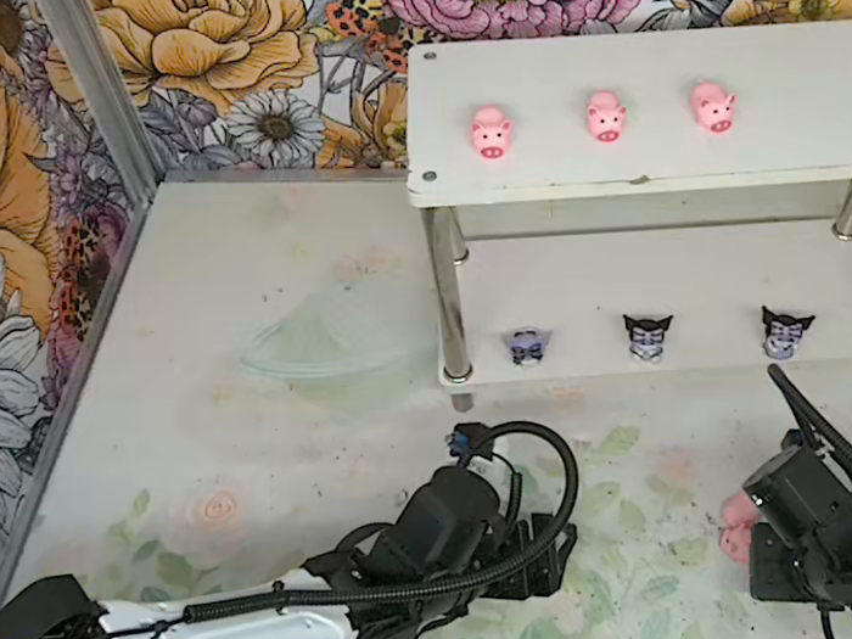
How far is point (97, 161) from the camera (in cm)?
115.0
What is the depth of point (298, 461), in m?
0.966
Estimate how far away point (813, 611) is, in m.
0.875
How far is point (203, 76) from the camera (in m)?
1.140
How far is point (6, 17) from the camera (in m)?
0.950
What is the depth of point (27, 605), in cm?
46.6
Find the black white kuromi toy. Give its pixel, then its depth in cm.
(646, 335), 93.7 cm
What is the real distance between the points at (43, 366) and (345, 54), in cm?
49.1
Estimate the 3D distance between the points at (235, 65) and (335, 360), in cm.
38.7
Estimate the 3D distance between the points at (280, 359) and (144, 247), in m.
0.251
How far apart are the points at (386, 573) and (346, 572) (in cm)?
3.8
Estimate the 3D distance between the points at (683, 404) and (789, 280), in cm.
18.9
